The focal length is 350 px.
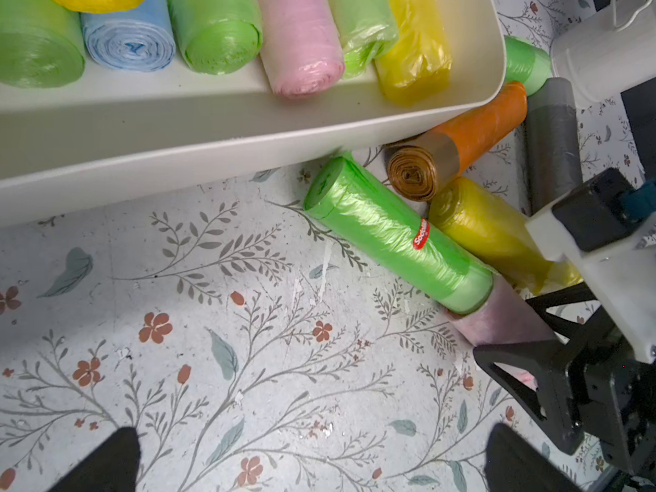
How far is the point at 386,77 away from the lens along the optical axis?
0.27m

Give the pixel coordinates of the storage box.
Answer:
(157, 144)

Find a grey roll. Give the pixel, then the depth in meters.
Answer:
[551,144], 0.354 meters

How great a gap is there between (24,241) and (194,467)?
0.463 ft

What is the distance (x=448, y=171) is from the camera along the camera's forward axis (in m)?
0.26

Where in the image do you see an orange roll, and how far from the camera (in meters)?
[459,144], 0.266 meters

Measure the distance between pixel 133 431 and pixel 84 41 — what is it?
6.85 inches

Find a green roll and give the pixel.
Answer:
[395,241]

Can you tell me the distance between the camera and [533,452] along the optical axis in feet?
0.27

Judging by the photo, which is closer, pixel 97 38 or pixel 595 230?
pixel 97 38

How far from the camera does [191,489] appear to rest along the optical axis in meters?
0.19

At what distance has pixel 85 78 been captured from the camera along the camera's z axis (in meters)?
0.18

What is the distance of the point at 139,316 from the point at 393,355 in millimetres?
176

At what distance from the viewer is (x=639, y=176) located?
51.2 cm

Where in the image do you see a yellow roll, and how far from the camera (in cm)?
(491, 235), 27.3 cm

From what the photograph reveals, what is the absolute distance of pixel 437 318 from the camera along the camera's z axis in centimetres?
29.1

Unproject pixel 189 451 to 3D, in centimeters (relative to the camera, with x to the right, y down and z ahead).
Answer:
(-7.7, 10.6, 18.9)

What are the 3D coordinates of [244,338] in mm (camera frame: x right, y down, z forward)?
(-51, 53, 212)

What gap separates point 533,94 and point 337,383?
336 mm

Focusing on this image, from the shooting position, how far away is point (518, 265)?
0.29m

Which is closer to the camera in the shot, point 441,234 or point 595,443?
point 441,234

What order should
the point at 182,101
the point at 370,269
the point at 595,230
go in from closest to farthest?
the point at 595,230, the point at 182,101, the point at 370,269
